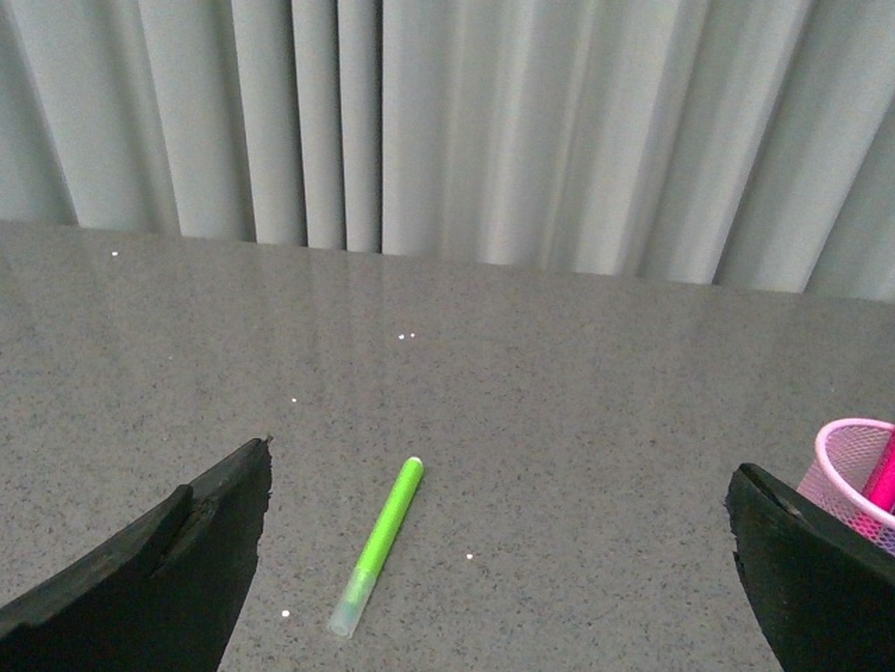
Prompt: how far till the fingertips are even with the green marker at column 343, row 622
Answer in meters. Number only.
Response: 0.115

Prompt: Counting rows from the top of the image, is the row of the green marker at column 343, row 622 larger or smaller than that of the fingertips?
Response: larger

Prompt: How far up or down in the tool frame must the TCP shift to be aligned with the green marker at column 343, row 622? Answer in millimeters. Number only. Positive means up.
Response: -222

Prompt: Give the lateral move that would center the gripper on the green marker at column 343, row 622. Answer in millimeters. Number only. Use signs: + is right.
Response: -67

